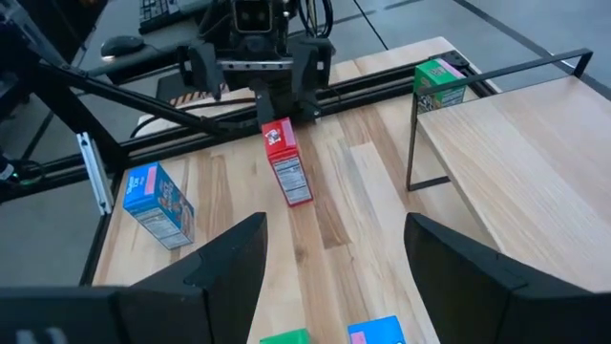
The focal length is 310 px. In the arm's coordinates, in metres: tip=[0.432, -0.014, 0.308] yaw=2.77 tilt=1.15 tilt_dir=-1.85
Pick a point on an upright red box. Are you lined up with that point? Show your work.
Upright red box: at (284, 162)
Where the gripper would land if it went straight down: below the picture
Gap right in the picture ≈ -0.083 m
Gap up in the picture ≈ 0.250 m
Picture right, in the arm's axes = (cos(yaw), sin(yaw)) = (cos(2.77), sin(2.77)) = (-0.932, 0.363)
Picture up, in the arm's axes = (-sin(yaw), cos(yaw)) = (-0.363, -0.932)
Move = gap right × picture right + gap up × picture up = -0.083 × (-0.932, 0.363) + 0.250 × (-0.363, -0.932) = (-0.013, -0.263) m
New position = tip + move = (0.432, -0.014) + (-0.013, -0.263) = (0.419, -0.277) m
Distance to move = √((-0.013)² + (-0.263)²) = 0.263 m
Lined up (within 0.02 m)? 0.263 ≥ 0.02, so no
